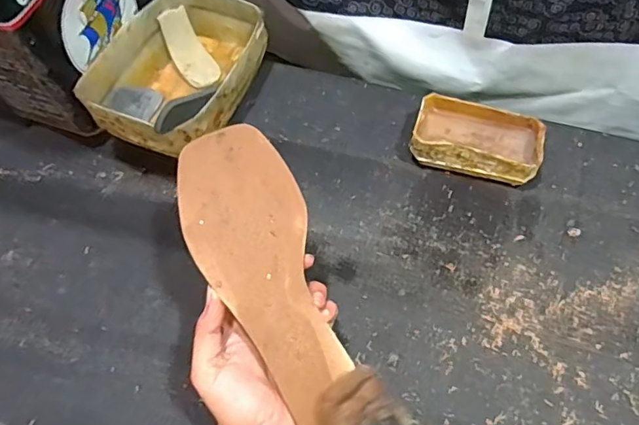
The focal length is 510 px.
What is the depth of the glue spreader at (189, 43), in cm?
56.1
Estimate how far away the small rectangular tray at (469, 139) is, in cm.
51.9
